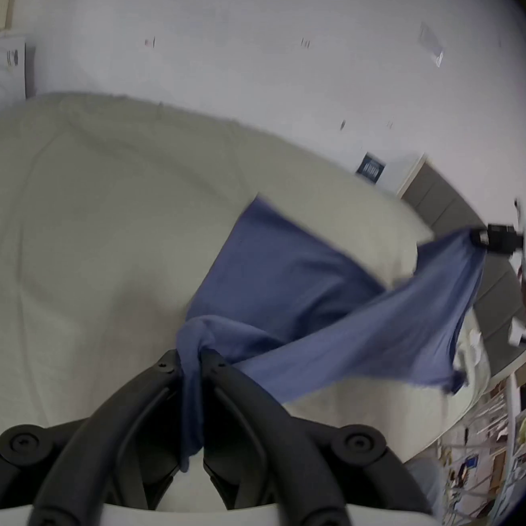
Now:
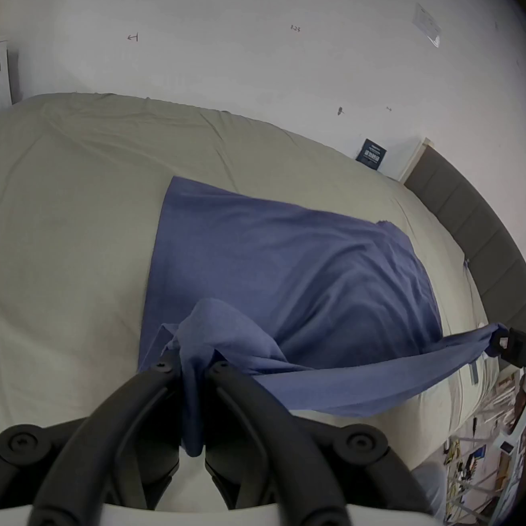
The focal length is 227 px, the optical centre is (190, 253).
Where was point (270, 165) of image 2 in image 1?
[276, 175]
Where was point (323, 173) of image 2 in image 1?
[324, 184]
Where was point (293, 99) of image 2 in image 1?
[299, 113]
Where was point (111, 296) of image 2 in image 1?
[136, 281]
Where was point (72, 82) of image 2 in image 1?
[87, 81]
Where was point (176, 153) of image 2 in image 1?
[191, 158]
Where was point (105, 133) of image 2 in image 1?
[123, 134]
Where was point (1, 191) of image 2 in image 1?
[23, 179]
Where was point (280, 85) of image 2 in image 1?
[287, 99]
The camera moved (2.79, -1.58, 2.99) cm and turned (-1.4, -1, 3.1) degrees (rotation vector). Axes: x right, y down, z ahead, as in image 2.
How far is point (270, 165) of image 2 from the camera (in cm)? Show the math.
Same point in image 1: (276, 175)
Lens distortion: too large to triangulate
Depth ≈ 51.0 cm
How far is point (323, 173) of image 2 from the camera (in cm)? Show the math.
Same point in image 1: (324, 184)
Lens distortion: too large to triangulate
Depth ≈ 57.8 cm
